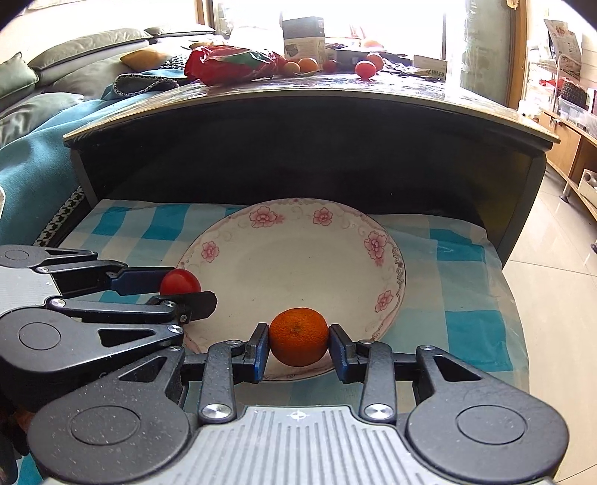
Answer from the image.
The distance between the lens and pixel (268, 135) is 23.9 cm.
In this photo, of pixel (493, 70) and pixel (269, 288), the more distant one is pixel (493, 70).
From the lens, pixel (409, 95) is about 17.9 cm away.
Going straight from pixel (436, 411) to pixel (493, 70) covers 277.7 cm.
The 3D distance between pixel (329, 107) and pixel (268, 135) comes to 6.5 cm.
The depth at pixel (329, 107) is 20.6 cm.
The estimated distance from pixel (179, 166) to pixel (269, 288) is 18.8 cm.
For pixel (436, 411) versus pixel (179, 166), closer to the camera is pixel (436, 411).
